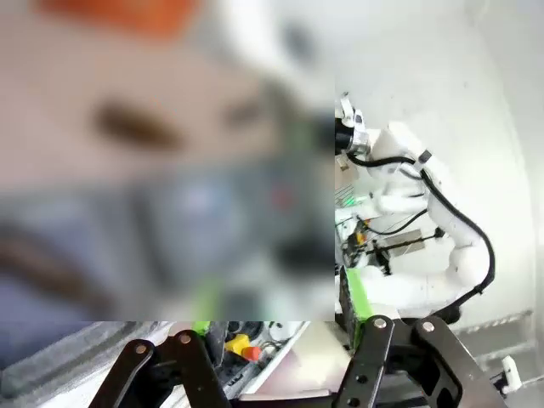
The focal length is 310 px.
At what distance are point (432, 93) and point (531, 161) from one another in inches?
52.00

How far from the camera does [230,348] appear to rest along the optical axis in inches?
29.69

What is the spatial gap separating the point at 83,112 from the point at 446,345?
1.811ft

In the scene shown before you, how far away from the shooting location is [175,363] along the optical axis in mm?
93

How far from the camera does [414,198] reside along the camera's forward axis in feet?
6.110

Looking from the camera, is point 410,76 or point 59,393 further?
point 410,76

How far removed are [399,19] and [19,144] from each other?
3.703m

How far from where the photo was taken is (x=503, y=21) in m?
1.862

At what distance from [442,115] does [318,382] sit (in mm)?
3041

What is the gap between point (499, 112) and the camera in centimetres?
256.9

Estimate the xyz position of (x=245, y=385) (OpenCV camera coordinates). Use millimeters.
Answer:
(-81, 521, 805)

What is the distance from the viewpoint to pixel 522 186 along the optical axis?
8.486ft

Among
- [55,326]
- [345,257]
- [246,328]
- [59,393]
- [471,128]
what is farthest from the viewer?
[471,128]

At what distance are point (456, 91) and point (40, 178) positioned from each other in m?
3.575

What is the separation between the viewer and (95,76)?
1.522ft

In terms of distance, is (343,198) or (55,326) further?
(343,198)

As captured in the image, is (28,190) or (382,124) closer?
(28,190)

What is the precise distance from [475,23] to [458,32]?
25.4 cm

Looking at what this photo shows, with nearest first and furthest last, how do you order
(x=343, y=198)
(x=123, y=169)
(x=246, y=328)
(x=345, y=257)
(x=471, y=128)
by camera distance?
1. (x=123, y=169)
2. (x=246, y=328)
3. (x=345, y=257)
4. (x=343, y=198)
5. (x=471, y=128)

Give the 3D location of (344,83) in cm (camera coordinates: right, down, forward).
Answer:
(83.5, -145.2, 331.5)

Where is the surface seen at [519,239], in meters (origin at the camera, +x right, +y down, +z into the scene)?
(2.818, 0.347, 2.699)

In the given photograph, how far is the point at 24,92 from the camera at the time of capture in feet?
1.087

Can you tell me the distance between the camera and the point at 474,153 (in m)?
2.814
